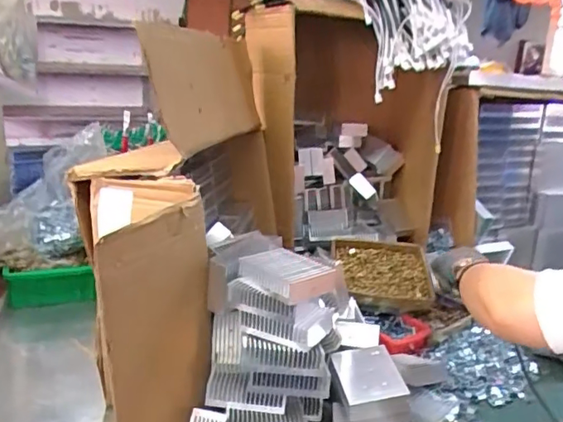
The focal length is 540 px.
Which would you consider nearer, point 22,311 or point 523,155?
point 22,311

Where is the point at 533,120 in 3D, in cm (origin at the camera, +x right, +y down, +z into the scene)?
(57.9, -20.8, 124.8)

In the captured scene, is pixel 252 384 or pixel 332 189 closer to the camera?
pixel 252 384

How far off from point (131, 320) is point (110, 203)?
0.183 meters

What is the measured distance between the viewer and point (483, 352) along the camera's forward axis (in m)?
0.912

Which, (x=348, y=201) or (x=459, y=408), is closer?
(x=459, y=408)

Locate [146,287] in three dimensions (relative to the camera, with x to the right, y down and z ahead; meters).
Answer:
(-0.139, 0.079, 0.562)

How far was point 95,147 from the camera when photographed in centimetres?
101.4

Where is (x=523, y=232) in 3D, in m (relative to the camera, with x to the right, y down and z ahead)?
(0.576, 0.050, 1.291)

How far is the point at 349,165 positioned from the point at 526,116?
42.1 cm

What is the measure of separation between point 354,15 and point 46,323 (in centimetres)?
80.1

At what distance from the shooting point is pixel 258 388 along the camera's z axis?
0.579m

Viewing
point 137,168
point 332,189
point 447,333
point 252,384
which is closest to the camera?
point 252,384

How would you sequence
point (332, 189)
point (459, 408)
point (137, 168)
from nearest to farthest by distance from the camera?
1. point (137, 168)
2. point (459, 408)
3. point (332, 189)

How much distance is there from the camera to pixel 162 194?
0.655 meters

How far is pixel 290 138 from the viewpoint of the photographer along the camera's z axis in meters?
1.000

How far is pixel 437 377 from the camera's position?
0.823 meters

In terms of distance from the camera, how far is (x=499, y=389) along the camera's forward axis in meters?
0.838

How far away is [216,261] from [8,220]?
0.576m

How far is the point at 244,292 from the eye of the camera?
596 mm

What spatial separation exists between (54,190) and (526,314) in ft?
2.783

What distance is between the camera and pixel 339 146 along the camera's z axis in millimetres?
1193

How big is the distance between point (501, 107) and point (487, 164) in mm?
134
